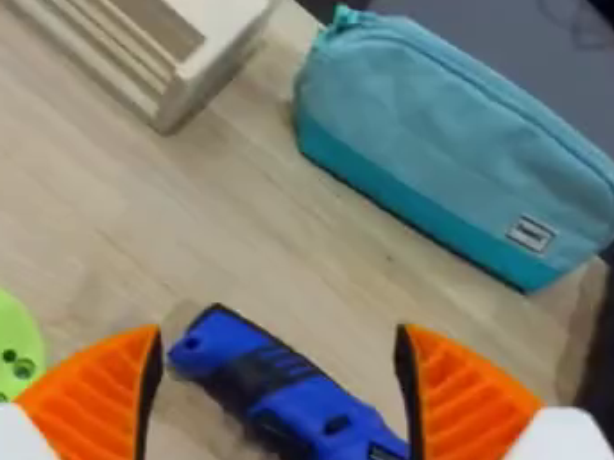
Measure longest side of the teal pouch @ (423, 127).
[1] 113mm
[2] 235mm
2

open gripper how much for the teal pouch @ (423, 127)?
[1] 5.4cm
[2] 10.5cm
2

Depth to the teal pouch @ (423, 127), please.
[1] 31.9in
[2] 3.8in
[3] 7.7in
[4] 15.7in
4

